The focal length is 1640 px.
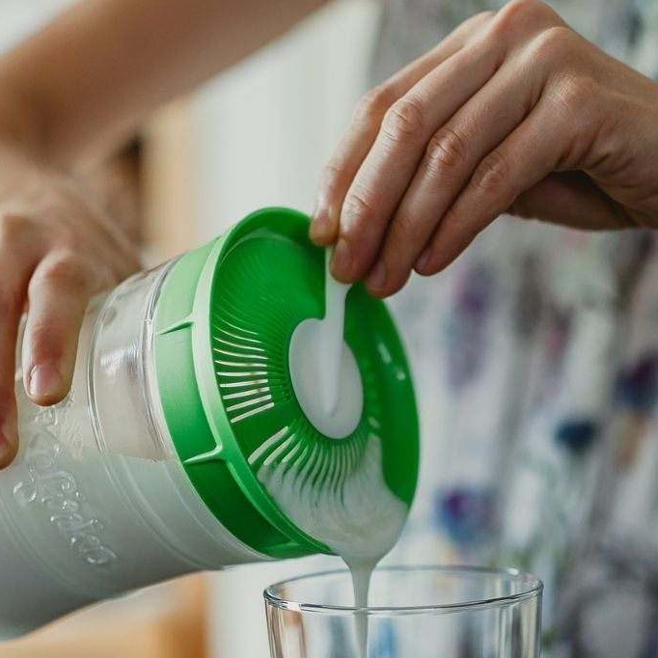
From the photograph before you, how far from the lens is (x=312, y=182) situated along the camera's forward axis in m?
2.20

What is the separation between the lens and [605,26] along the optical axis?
1171 millimetres

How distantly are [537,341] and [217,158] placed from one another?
1.07 metres

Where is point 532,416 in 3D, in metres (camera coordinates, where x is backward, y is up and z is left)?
(-1.16, -0.06, -0.14)

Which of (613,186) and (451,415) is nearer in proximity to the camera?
(613,186)

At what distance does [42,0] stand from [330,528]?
1620 mm

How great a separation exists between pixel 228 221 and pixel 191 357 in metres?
1.50

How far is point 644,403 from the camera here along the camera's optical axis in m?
1.15

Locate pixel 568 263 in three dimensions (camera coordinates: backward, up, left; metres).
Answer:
(-1.15, 0.04, -0.17)

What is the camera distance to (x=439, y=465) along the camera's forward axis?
3.85ft

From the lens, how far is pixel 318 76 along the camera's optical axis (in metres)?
2.21

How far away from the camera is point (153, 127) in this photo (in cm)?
216

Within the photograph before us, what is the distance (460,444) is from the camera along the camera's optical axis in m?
1.17

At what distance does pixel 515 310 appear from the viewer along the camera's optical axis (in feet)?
3.83

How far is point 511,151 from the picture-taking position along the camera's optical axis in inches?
28.8

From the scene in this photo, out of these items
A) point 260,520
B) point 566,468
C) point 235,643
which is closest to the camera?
point 260,520

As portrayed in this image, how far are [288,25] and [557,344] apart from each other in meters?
0.33

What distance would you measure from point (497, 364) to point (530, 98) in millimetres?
450

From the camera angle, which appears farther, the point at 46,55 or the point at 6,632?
the point at 46,55

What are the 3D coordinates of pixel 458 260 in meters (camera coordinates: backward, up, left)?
(-1.19, 0.05, -0.09)

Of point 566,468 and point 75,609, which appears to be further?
point 566,468

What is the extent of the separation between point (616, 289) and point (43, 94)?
42 centimetres

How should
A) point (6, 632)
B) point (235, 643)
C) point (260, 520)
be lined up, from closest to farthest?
point (260, 520), point (6, 632), point (235, 643)
